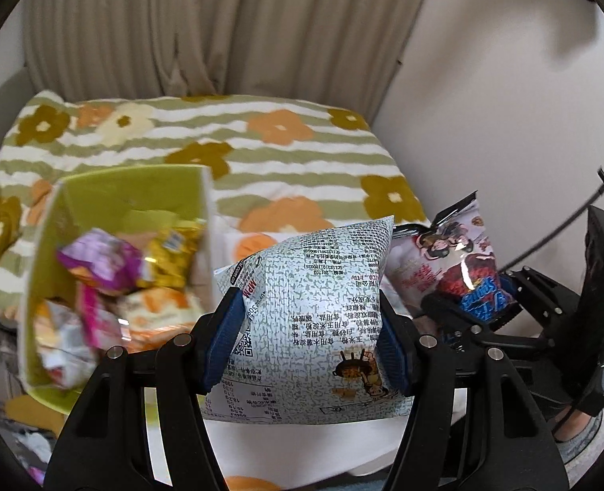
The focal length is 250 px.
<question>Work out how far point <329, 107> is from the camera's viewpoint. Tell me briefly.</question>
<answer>About 115.2 centimetres from the camera.</answer>
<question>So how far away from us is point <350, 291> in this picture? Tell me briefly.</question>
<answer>It's about 9.7 centimetres away.</answer>
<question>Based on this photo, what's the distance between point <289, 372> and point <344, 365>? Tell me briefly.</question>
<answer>It's about 2.1 centimetres.</answer>
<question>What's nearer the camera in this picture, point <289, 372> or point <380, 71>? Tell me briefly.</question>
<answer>Point <289, 372> is closer to the camera.</answer>
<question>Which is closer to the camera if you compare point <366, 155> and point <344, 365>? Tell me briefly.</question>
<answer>Pretty sure it's point <344, 365>.</answer>
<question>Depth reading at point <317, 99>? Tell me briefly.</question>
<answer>Around 120.0 centimetres.</answer>
